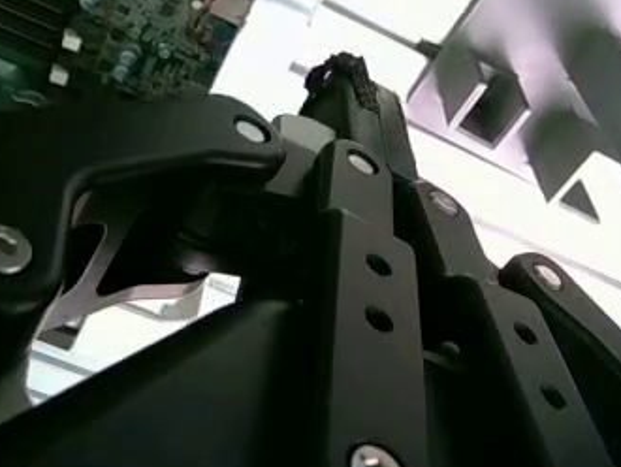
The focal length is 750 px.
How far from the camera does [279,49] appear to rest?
20.0cm

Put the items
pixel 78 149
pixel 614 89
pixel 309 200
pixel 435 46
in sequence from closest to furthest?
pixel 78 149, pixel 309 200, pixel 614 89, pixel 435 46

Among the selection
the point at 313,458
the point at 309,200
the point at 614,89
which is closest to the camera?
the point at 313,458

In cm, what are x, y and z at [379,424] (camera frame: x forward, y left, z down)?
(7.3, -0.6, 1.8)

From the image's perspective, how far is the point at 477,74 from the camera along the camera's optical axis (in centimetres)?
35.0

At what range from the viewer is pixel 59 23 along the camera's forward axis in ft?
1.16

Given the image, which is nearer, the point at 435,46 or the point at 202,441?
the point at 202,441

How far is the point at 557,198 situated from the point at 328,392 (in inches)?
13.04

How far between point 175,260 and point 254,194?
1.5 centimetres

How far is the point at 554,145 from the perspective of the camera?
15.41 inches

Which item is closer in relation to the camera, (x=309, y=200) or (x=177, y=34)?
(x=309, y=200)

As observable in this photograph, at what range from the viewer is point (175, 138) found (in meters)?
0.10

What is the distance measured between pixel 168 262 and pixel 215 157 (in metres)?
0.02

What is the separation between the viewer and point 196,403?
0.244 ft

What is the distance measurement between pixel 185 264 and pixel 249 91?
0.11m

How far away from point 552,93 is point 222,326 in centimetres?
34.1

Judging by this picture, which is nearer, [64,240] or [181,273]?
[64,240]

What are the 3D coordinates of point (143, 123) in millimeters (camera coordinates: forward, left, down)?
(105, 24, -16)

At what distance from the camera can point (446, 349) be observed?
0.10 meters

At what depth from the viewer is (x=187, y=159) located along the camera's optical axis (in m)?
0.10

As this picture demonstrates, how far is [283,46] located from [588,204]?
25.1cm

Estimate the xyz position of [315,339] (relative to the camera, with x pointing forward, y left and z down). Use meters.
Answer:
(0.083, 0.000, 0.011)

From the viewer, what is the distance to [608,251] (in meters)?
0.46
